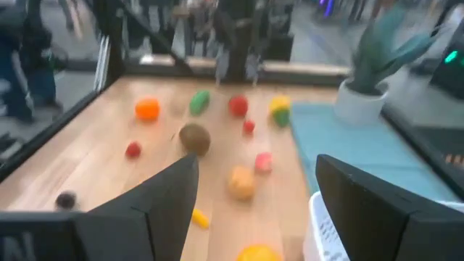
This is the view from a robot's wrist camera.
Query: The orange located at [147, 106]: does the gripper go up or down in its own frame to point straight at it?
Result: Shift down.
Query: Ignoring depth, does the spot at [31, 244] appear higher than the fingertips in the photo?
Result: No.
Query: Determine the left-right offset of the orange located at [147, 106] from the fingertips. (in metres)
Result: Approximately 0.190 metres left.
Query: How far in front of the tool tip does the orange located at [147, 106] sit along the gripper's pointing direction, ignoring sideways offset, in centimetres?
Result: 39.1 centimetres.
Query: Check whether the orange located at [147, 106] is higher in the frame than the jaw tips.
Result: Yes.
